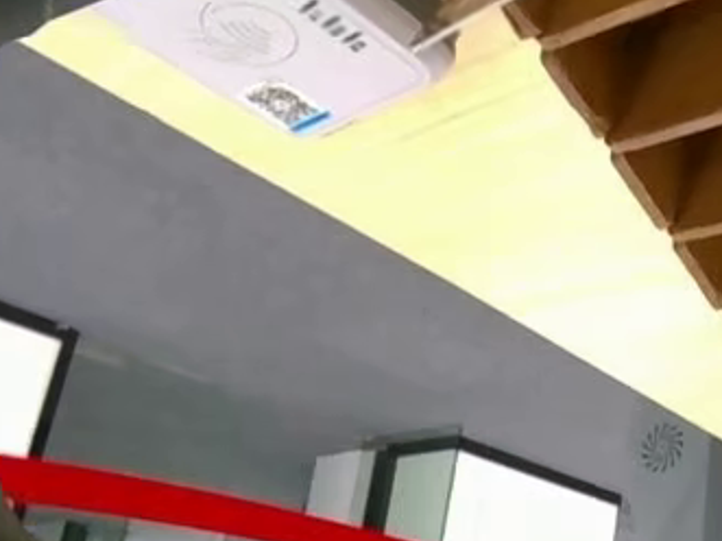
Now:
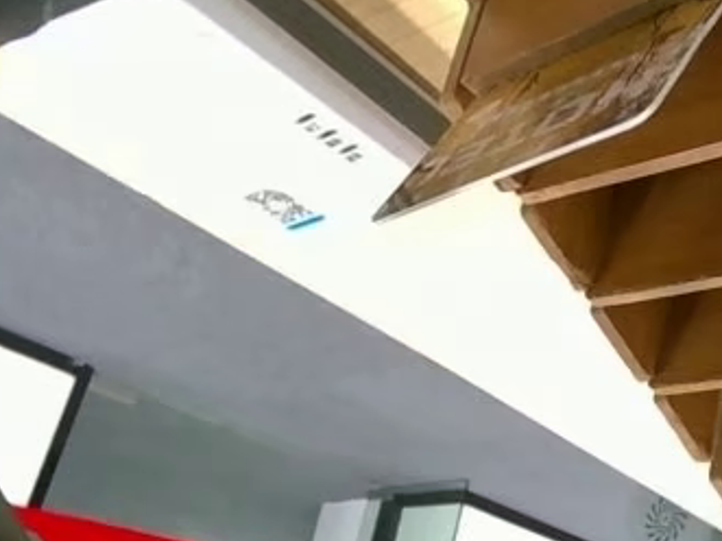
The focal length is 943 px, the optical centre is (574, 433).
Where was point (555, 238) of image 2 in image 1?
[574, 83]
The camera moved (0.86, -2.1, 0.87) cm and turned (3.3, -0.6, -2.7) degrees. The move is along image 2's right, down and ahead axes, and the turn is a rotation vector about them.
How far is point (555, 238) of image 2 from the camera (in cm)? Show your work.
In image 1: (574, 83)
Lens distortion: small
With the camera's turn undone = (574, 83) rotated by (-3.3, 0.6, 2.7) degrees = (599, 144)
Disparity in y = 144 - 238 = -94 px
Pixels from centre = 144 - 433 = -289 px
Depth = (focal length × move down - pixels from centre × move ahead) / disparity = (943 × (-2.1) - (-289) × 0.87) / (-94) = (-1980.3 - (-251.43)) / (-94) = -1728.87 / (-94) = 18.4 cm
